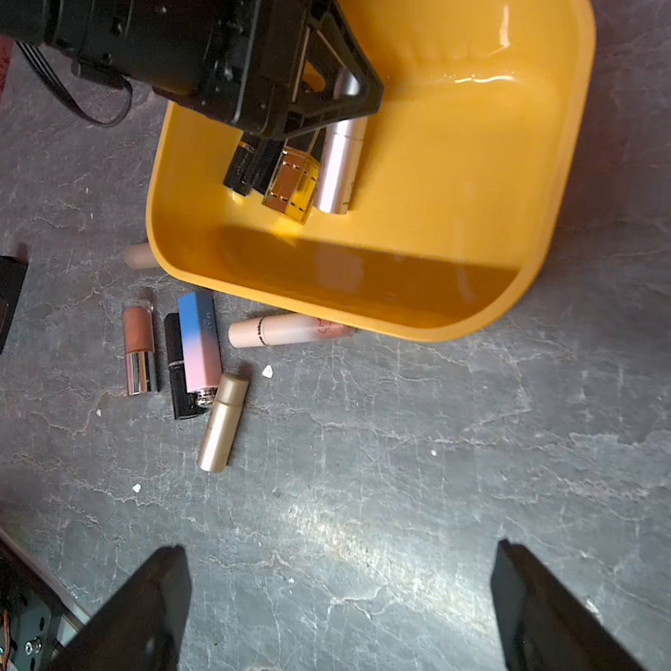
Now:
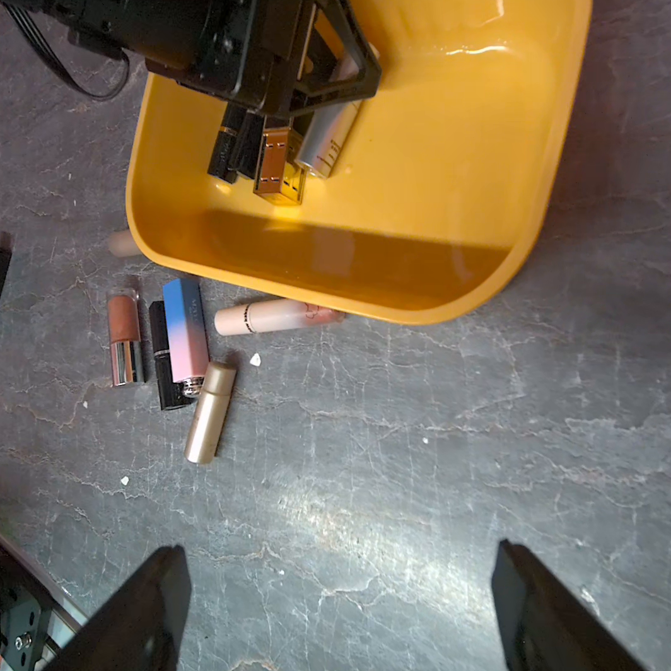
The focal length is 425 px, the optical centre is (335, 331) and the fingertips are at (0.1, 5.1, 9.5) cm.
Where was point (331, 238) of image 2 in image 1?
[341, 255]
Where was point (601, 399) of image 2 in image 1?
[604, 415]
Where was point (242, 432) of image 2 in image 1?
[253, 442]
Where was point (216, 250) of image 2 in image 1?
[230, 265]
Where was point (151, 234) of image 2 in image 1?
[168, 248]
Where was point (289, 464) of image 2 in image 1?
[300, 474]
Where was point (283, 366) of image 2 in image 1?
[295, 378]
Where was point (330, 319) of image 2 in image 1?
[341, 333]
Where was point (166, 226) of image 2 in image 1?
[181, 241]
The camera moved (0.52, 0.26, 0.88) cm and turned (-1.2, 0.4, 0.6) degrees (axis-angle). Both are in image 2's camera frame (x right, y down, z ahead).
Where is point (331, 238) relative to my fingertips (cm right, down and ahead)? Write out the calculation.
Match in image 1: (341, 255)
Lens distortion: small
Corrected for the turn = (341, 255) rotated by (1.2, -0.4, -0.6) degrees = (337, 246)
Shift in y = 246 - 238 = 8 px, too small to triangulate
Depth by eye ≈ 27.1 cm
Right of the camera ≈ -0.2 cm
Down from the camera ≈ -5.5 cm
From the fingertips = (right, down, depth) - fingertips = (-0.2, -5.5, 27.1) - (0.1, 5.1, 9.5) = (-0.3, -10.6, 17.6) cm
Between the fingers? no
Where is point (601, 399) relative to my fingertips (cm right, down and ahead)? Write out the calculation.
Match in image 1: (604, 415)
Lens distortion: small
Corrected for the turn = (604, 415) rotated by (1.2, -0.4, -0.6) degrees = (600, 403)
Shift in y = 403 - 399 = 4 px, too small to triangulate
Depth by eye ≈ 20.0 cm
Right of the camera ≈ 12.5 cm
Down from the camera ≈ 3.0 cm
From the fingertips = (right, down, depth) - fingertips = (12.5, 3.0, 20.0) - (0.1, 5.1, 9.5) = (12.4, -2.1, 10.5) cm
Between the fingers? no
